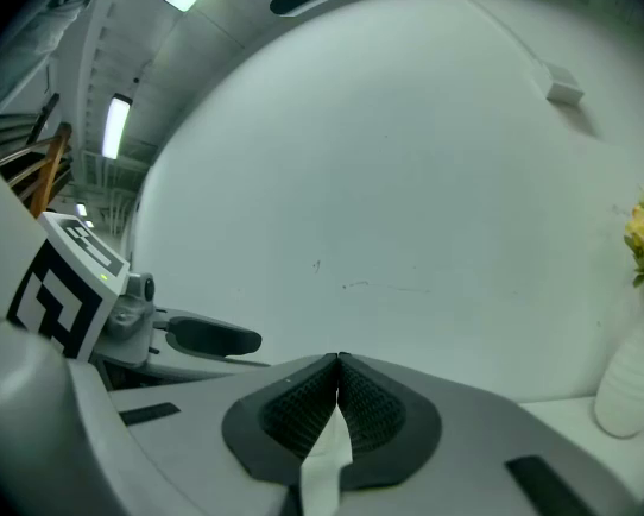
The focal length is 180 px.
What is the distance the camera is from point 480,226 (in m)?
0.193

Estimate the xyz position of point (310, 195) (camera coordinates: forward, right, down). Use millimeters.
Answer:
(337, -23, -120)

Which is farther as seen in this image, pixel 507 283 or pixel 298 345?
pixel 298 345

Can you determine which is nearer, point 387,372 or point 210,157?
point 387,372

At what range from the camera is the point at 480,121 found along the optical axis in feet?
0.608

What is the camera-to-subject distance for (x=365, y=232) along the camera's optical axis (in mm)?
279

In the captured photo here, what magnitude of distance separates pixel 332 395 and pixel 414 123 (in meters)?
0.383

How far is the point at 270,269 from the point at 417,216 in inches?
11.76

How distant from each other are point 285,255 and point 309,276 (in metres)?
0.071

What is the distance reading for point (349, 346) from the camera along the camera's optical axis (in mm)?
278

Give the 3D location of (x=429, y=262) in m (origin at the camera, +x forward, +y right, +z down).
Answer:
(0.228, 0.152, 0.006)

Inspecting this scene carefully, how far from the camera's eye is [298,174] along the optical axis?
1.170ft

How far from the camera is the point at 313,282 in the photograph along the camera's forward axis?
0.322m

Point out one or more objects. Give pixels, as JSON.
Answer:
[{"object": "vase", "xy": [635, 384]}]

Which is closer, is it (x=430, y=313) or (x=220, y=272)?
(x=430, y=313)

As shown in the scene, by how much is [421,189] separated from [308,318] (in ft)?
0.950

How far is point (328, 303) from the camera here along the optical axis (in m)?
0.304

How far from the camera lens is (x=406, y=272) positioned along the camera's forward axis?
0.798 feet
